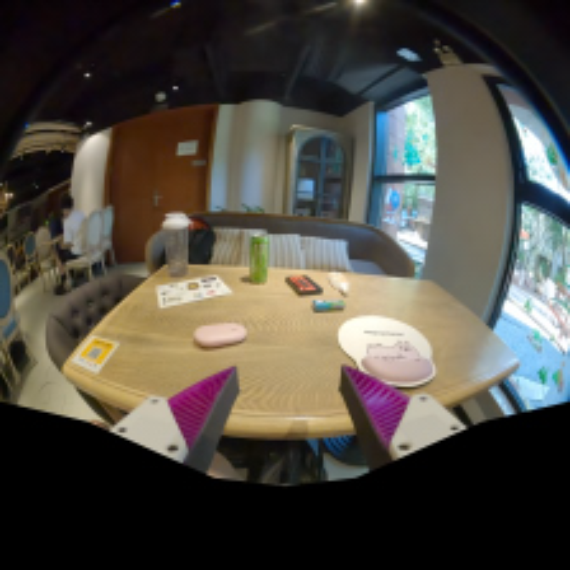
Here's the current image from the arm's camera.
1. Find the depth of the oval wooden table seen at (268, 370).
Approximately 36.8 centimetres
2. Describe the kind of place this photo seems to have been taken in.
It looks like the inside of a café or restaurant, with seating and large windows.
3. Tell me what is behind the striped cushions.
The backrest of a sofa is behind the striped cushions.
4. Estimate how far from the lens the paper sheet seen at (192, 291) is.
Approximately 62.6 centimetres
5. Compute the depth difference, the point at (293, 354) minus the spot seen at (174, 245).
Approximately -25.3 centimetres
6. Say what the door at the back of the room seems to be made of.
The door seems to be made of brown wood.
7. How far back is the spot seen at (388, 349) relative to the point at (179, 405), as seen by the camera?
Approximately 33.1 centimetres
